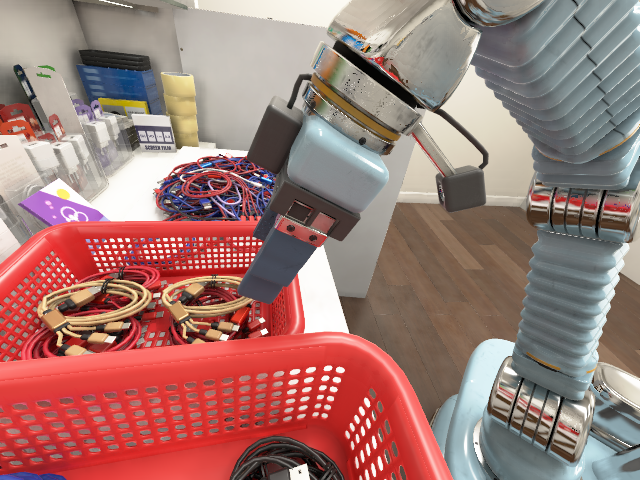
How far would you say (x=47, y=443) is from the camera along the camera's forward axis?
17.8 centimetres

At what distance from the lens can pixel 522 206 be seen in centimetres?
247.9

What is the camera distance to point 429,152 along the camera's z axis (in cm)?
15.7

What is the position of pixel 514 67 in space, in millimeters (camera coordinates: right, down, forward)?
(108, -96, 144)

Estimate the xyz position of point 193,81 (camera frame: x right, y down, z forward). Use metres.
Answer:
(-0.347, -0.435, 0.710)

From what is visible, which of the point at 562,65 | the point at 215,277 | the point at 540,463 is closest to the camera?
the point at 562,65

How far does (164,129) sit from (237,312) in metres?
0.671

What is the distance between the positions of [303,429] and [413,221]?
1992mm

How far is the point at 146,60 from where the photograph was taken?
72.8 centimetres

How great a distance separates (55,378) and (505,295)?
1.821 m

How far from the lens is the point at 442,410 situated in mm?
832

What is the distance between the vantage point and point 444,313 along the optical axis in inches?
52.17

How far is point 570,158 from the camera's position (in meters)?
0.226

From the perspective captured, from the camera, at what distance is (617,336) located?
1.333 m

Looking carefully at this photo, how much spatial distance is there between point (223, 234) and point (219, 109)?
2.136 ft

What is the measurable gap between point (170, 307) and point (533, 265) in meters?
0.439

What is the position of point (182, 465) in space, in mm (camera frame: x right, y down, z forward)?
(-107, 176, 202)

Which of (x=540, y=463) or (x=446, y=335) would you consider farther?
(x=446, y=335)

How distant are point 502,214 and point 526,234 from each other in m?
0.308

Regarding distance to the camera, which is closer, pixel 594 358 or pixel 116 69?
pixel 594 358

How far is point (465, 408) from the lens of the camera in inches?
22.47

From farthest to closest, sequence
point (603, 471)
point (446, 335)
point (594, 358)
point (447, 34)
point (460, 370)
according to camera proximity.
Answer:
point (446, 335) > point (460, 370) > point (603, 471) > point (594, 358) > point (447, 34)

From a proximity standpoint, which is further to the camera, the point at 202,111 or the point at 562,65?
the point at 202,111
